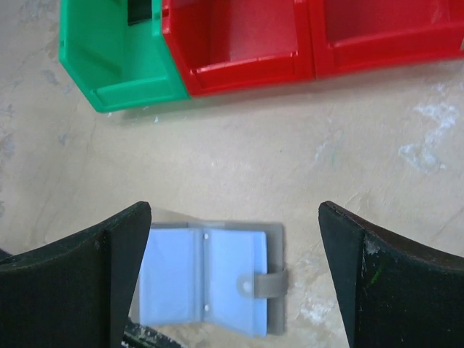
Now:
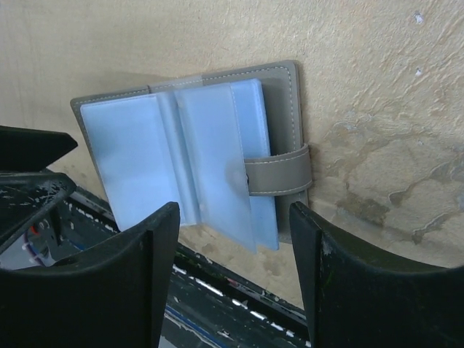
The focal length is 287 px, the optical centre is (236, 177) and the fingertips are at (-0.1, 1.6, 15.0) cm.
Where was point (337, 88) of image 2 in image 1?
[302, 241]
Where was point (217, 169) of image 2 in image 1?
[230, 280]
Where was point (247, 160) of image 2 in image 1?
[255, 274]
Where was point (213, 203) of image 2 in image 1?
[218, 304]
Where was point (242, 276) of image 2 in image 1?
out of view
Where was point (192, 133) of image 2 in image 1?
[213, 255]
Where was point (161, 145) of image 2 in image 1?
[188, 261]
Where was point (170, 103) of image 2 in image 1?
[199, 236]
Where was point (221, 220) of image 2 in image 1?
[225, 316]
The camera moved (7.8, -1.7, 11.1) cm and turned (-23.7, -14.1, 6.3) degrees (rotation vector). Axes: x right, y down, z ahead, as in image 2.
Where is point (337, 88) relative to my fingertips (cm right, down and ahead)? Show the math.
In image 1: (302, 241)
Lens distortion: small
With the camera's turn undone = (302, 241) rotated by (23.7, 14.1, -6.3) degrees = (384, 108)
Parallax in x = 384 - 337 = 47 px
Pixels from centre = 384 - 236 = 148 px
Depth = (focal length * move right - pixels from centre * move ahead) / parallax = (287 * 7.8 - 148 * 11.1) / 47 = (2238.6 - 1642.8) / 47 = 595.8 / 47 = 12.7 cm
Right of the camera = (x - centre x) * depth / focal length = (337 - 236) * 12.7 / 287 = 4.5 cm
Down from the camera = (y - centre y) * depth / focal length = (88 - 177) * 12.7 / 287 = -3.9 cm
From the fingertips = (right, down, depth) - fingertips = (4.5, -3.9, 12.7) - (-0.1, 1.6, 15.0) = (4.6, -5.5, -2.3) cm
Is that point where the fingertips would close? no
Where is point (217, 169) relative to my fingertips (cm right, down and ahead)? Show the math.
In image 1: (230, 280)
Lens distortion: small
With the camera's turn undone = (230, 280) rotated by (23.7, 14.1, -6.3) degrees = (306, 154)
Parallax in x = 306 - 217 = 89 px
Pixels from centre = 306 - 236 = 70 px
Depth = (focal length * move right - pixels from centre * move ahead) / parallax = (287 * 7.8 - 70 * 11.1) / 89 = (2238.6 - 777) / 89 = 1461.6 / 89 = 16.4 cm
Right of the camera = (x - centre x) * depth / focal length = (217 - 236) * 16.4 / 287 = -1.1 cm
Down from the camera = (y - centre y) * depth / focal length = (169 - 177) * 16.4 / 287 = -0.5 cm
From the fingertips = (right, down, depth) - fingertips = (-1.1, -0.5, 16.4) - (-0.1, 1.6, 15.0) = (-1.0, -2.1, 1.4) cm
Is that point where the fingertips would close? no
